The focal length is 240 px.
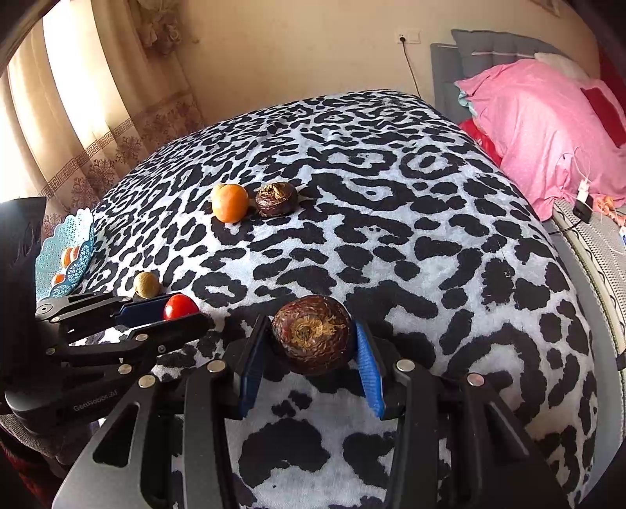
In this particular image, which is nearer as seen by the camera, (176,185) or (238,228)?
(238,228)

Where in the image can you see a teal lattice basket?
(65, 259)

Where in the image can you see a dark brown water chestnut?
(313, 335)

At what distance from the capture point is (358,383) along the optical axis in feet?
0.39

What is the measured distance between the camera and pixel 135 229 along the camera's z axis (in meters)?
0.29

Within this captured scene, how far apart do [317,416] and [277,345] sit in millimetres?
49

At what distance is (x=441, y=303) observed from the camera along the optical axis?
136mm

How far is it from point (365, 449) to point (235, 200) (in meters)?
0.22

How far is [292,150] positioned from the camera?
0.30 meters

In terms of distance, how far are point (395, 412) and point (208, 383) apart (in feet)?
0.20

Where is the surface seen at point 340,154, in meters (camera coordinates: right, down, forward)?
(0.036, -0.127, 0.272)

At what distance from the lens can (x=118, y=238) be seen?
0.961 ft

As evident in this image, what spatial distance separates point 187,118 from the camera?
1351 mm

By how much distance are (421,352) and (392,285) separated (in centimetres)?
5.0

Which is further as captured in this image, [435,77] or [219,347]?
[435,77]

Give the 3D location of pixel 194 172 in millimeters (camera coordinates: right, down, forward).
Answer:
(-189, -140, 341)

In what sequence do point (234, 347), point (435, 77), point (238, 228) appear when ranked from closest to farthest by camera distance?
point (234, 347), point (238, 228), point (435, 77)

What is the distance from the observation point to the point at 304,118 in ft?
1.29

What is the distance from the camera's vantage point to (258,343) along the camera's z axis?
0.10 m
